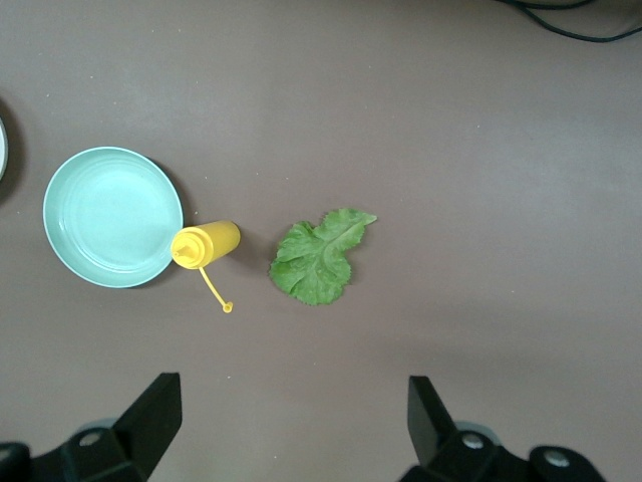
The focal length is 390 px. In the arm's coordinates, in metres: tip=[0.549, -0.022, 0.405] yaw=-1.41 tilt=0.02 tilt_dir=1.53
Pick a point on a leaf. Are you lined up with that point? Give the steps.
Leaf: at (311, 268)
Spot straight below the gripper: (319, 254)
Gap right in the picture ~ -0.013 m
Gap up in the picture ~ -0.021 m
Picture right, in the arm's axes = (cos(yaw), sin(yaw)) = (cos(-1.41), sin(-1.41)) = (0.160, -0.987)
Picture up, in the arm's axes = (-sin(yaw), cos(yaw)) = (0.987, 0.160)
Move = gap right * picture right + gap up * picture up = -0.013 * (0.160, -0.987) + (-0.021) * (0.987, 0.160) = (-0.023, 0.009) m
Goal = tip + move = (0.549, -0.022) + (-0.023, 0.009) = (0.526, -0.013) m
Length of the move = sqrt((-0.023)**2 + 0.009**2) = 0.025 m
Lined up (within 0.02 m)? 0.025 >= 0.02, so no
